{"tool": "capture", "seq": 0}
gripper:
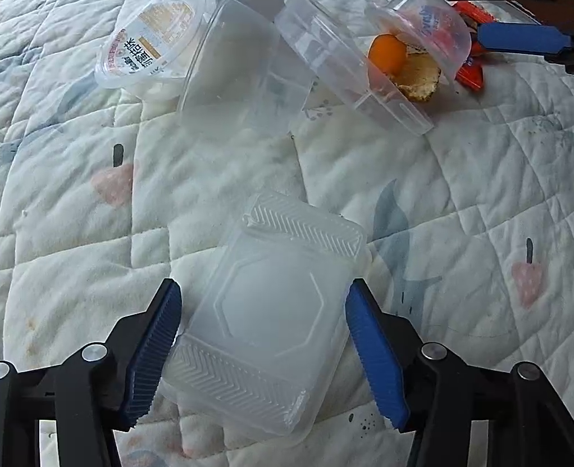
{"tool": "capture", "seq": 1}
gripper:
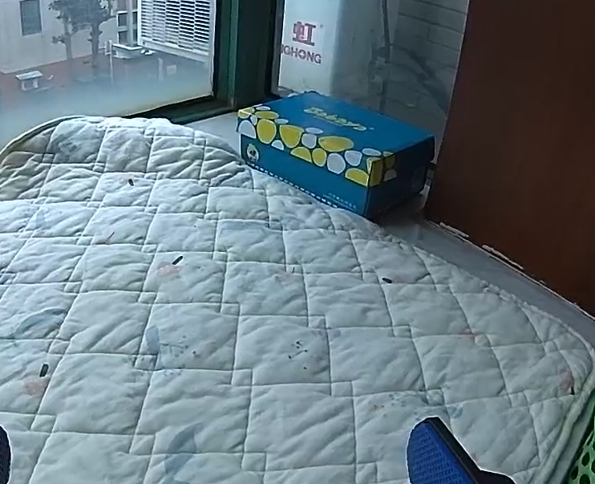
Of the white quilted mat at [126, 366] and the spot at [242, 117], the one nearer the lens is the white quilted mat at [126, 366].
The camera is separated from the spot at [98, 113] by 75 centimeters.
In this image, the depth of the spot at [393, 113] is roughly 124 centimeters.
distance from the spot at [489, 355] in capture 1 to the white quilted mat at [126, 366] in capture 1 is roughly 32 centimeters
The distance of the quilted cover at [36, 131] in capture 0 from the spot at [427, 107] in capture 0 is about 23 centimeters.
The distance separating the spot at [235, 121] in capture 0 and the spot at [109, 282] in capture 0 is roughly 10 centimeters.
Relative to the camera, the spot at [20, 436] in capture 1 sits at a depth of 29 centimeters.
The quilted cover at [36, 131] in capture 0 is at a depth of 15 centimeters.
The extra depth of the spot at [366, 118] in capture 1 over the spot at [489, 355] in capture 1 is 25 centimeters.
